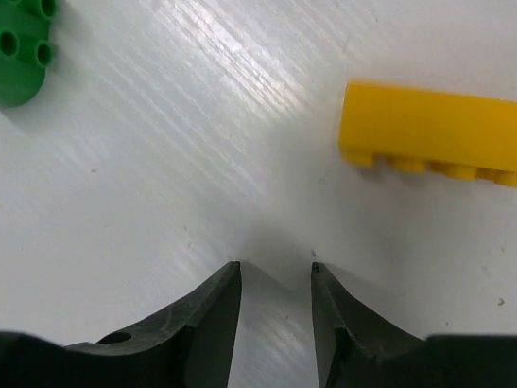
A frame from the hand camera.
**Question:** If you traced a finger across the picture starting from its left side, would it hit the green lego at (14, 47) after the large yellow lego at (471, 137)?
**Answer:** no

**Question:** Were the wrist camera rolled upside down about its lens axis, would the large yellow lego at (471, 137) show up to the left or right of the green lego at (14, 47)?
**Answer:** left

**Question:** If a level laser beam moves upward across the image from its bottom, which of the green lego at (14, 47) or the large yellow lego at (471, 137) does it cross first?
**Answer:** the large yellow lego

